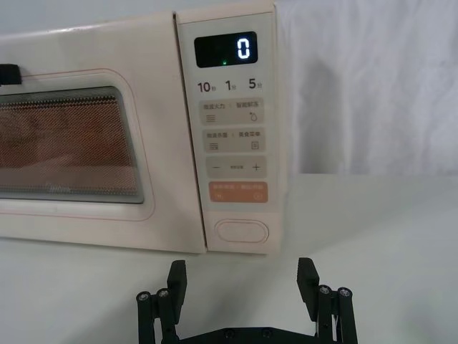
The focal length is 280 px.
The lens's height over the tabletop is 216 millimeters.
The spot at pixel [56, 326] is 0 millimeters above the tabletop.
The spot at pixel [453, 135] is 44 millimeters above the tabletop.
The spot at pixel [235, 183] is 98 millimeters above the tabletop.
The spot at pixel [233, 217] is 59 millimeters above the tabletop.
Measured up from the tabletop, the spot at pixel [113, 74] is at 206 millimeters.
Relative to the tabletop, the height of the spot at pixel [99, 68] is 212 millimeters.
